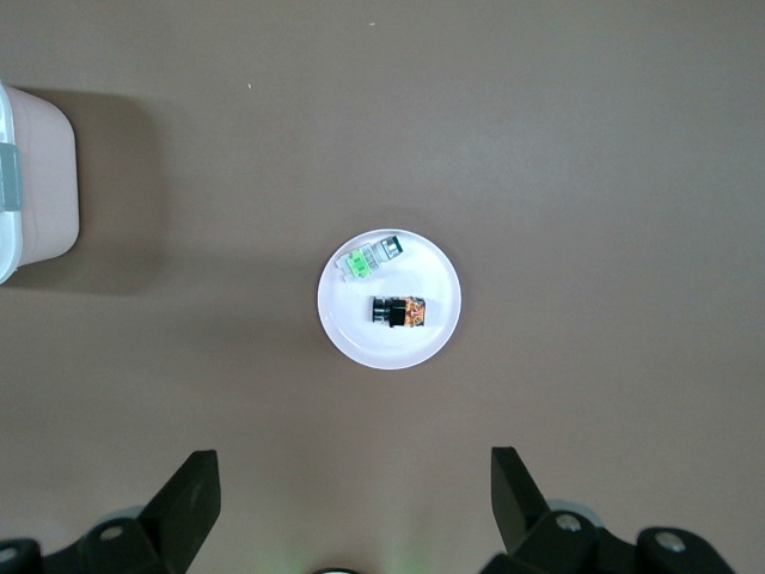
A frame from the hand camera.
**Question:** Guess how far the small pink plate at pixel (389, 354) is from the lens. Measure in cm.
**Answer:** 62.2

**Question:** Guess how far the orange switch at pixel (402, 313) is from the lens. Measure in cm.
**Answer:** 58.8

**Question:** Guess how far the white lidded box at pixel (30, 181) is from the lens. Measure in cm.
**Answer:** 48.8

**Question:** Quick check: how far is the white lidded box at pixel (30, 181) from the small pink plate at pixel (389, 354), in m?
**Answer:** 0.454

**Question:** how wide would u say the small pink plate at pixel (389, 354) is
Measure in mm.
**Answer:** 186

